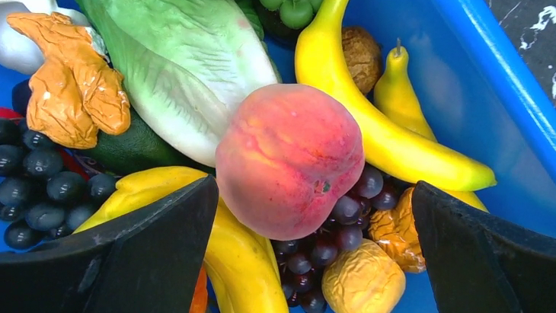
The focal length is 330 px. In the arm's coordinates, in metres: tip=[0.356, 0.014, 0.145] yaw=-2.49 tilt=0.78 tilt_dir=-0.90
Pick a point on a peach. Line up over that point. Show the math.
Peach: pixel (290, 158)
Going straight down, the gripper lands at: (312, 186)
Offset right in the image ≈ -0.009 m
Offset up in the image ≈ 0.014 m
Image right, in the arm's axes = (cos(yaw), sin(yaw)) = (cos(-2.49), sin(-2.49)) = (-0.795, -0.606)
Image up, in the arm's axes = (-sin(yaw), cos(yaw)) = (0.606, -0.795)
Move = offset right × image right + offset up × image up = -0.009 × (-0.795, -0.606) + 0.014 × (0.606, -0.795) = (0.016, -0.006) m
New position = tip + move = (0.356, 0.014) + (0.016, -0.006) = (0.372, 0.008) m
Length of the move = √(0.016² + (-0.006)²) = 0.017 m
Lined up before the move (within 0.02 m)? 0.017 < 0.02, so yes
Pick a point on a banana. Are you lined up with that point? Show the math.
Banana: pixel (404, 154)
Going straight down, the gripper lands at: (312, 186)
Offset right in the image ≈ 0.054 m
Offset up in the image ≈ 0.009 m
Image right, in the arm's axes = (cos(yaw), sin(yaw)) = (cos(-2.49), sin(-2.49)) = (-0.795, -0.606)
Image up, in the arm's axes = (-sin(yaw), cos(yaw)) = (0.606, -0.795)
Move = offset right × image right + offset up × image up = 0.054 × (-0.795, -0.606) + 0.009 × (0.606, -0.795) = (-0.037, -0.040) m
New position = tip + move = (0.356, 0.014) + (-0.037, -0.040) = (0.319, -0.026) m
Length of the move = √((-0.037)² + (-0.040)²) = 0.054 m
Lined up (within 0.02 m)? 0.054 ≥ 0.02, so no
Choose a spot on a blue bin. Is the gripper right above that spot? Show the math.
Blue bin: pixel (416, 1)
Going straight down, the gripper lands at: (312, 186)
Offset right in the image ≈ 0.053 m
Offset up in the image ≈ 0.091 m
Image right, in the arm's axes = (cos(yaw), sin(yaw)) = (cos(-2.49), sin(-2.49)) = (-0.795, -0.606)
Image up, in the arm's axes = (-sin(yaw), cos(yaw)) = (0.606, -0.795)
Move = offset right × image right + offset up × image up = 0.053 × (-0.795, -0.606) + 0.091 × (0.606, -0.795) = (0.013, -0.104) m
New position = tip + move = (0.356, 0.014) + (0.013, -0.104) = (0.369, -0.090) m
Length of the move = √(0.013² + (-0.104)²) = 0.105 m
Lined up (within 0.02 m)? 0.105 ≥ 0.02, so no
